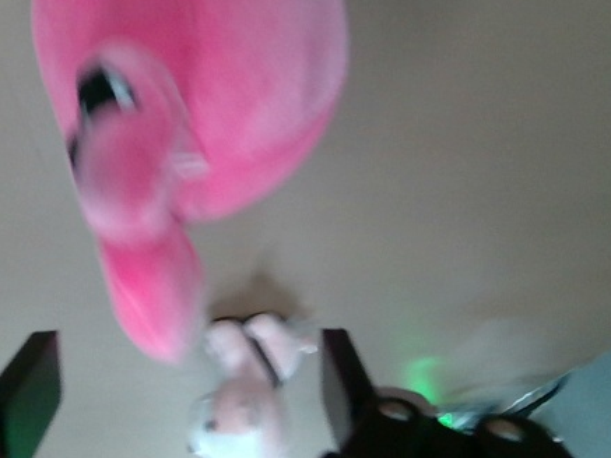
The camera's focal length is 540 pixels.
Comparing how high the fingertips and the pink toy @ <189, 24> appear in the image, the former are lower.
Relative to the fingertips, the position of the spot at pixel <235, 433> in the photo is lower.
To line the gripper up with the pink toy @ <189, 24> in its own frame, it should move 0.2 centimetres to the left and 10.0 centimetres up.
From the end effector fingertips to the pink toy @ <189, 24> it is 11.0 centimetres.
